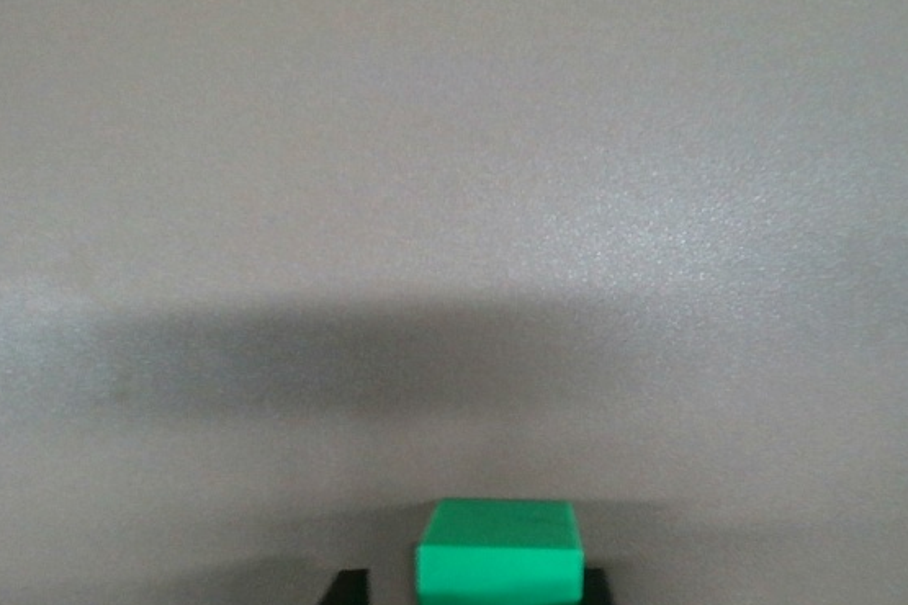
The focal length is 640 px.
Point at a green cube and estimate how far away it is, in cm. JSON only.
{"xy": [499, 561], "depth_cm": 13.5}
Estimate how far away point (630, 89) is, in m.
0.153
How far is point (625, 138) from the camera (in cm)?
15.4
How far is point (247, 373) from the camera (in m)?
0.163
